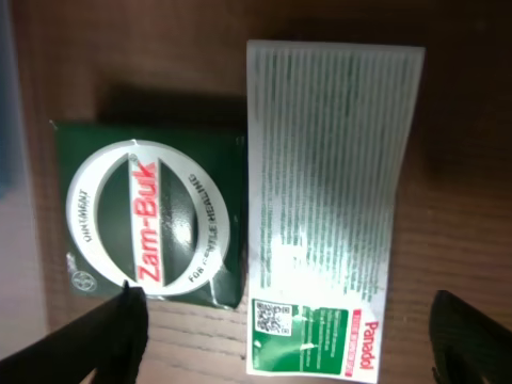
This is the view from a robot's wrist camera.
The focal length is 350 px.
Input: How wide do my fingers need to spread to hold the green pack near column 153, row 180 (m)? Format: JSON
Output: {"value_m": 0.060}
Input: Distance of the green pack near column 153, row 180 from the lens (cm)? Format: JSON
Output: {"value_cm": 11.1}
